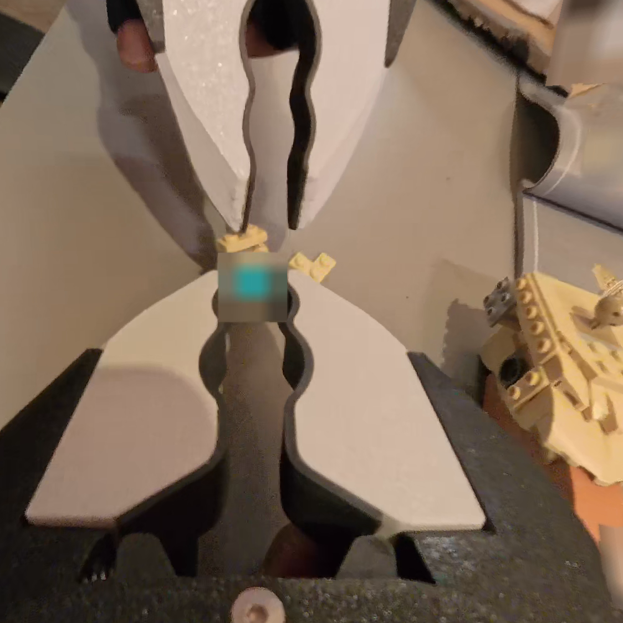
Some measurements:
1. Between the surface at (495, 534) and the surface at (160, 318), what's closest to the camera?
the surface at (495, 534)
2. Looking at this photo, what's the depth of the surface at (78, 159)? Measure in cm. A rough figure will do. Don't use digits.
nineteen centimetres
3. How much distance separates the camera from the surface at (40, 78)? Measure in cm. A rough figure will do. Don't use digits.
twenty centimetres
4. I'd like the distance from the camera to the surface at (171, 136). Measure in cm. A rough figure will do. Don't use digits.
twenty-one centimetres
5. Let me know whether the surface at (454, 86) is farther from the camera than 20 centimetres.
yes
6. How far is the surface at (5, 505) from me, looking through this camera? Measure in cm. A rough figure will do. Don't use digits.
six centimetres
